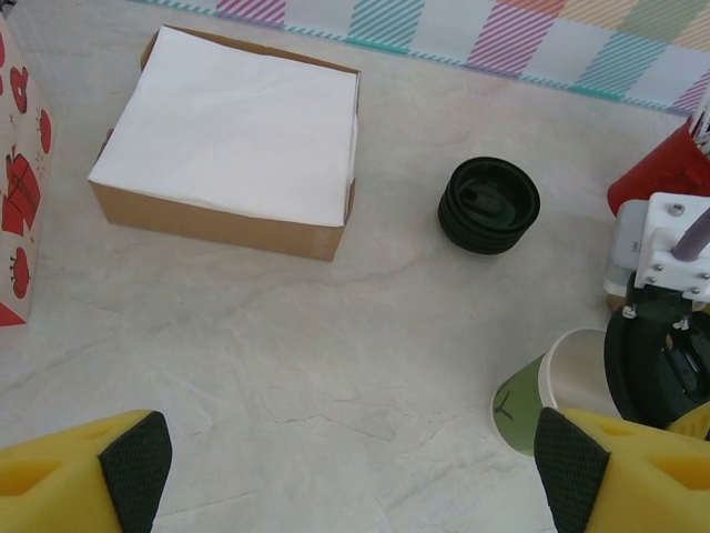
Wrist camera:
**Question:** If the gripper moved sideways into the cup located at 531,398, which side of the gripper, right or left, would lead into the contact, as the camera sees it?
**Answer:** right

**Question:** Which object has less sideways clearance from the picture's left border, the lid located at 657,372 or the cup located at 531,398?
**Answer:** the cup

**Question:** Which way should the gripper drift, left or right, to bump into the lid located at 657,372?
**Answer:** right

